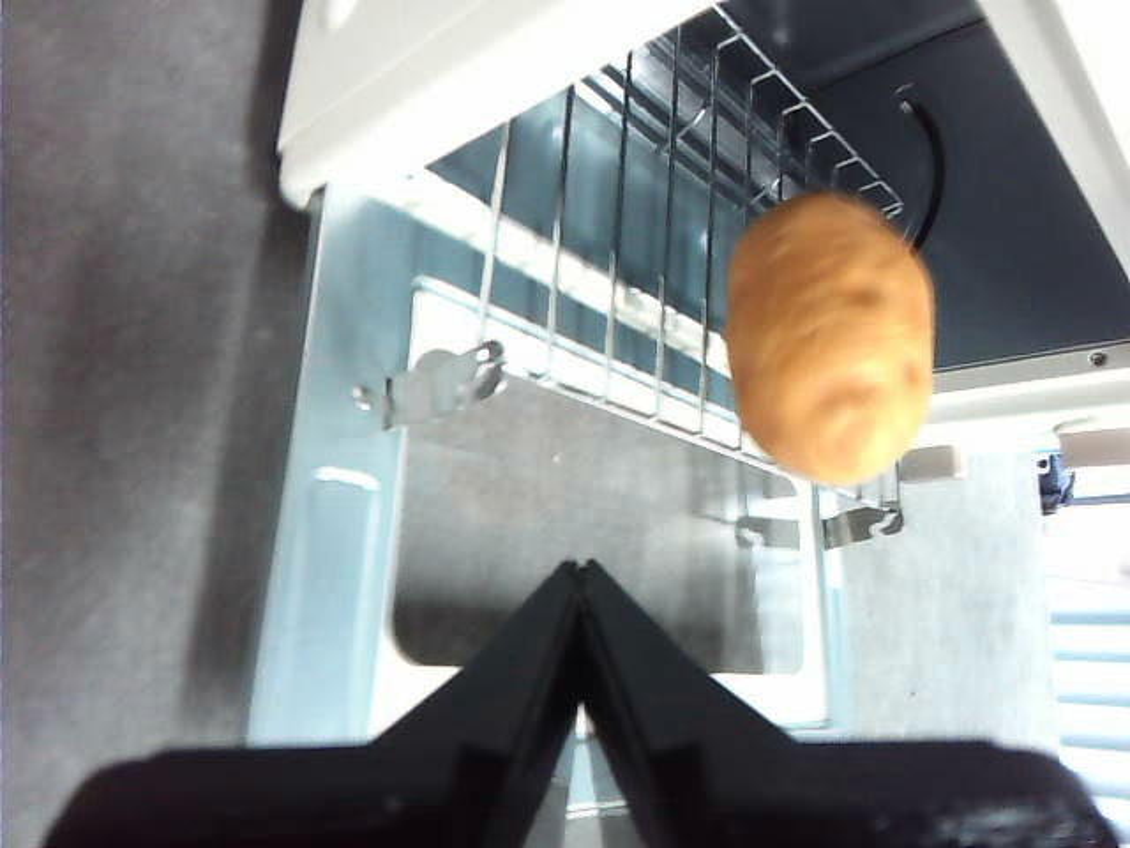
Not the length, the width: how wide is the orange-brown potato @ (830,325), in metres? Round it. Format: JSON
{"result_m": 0.07}

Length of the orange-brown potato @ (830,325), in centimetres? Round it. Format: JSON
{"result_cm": 10}

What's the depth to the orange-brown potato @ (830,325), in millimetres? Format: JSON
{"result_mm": 247}

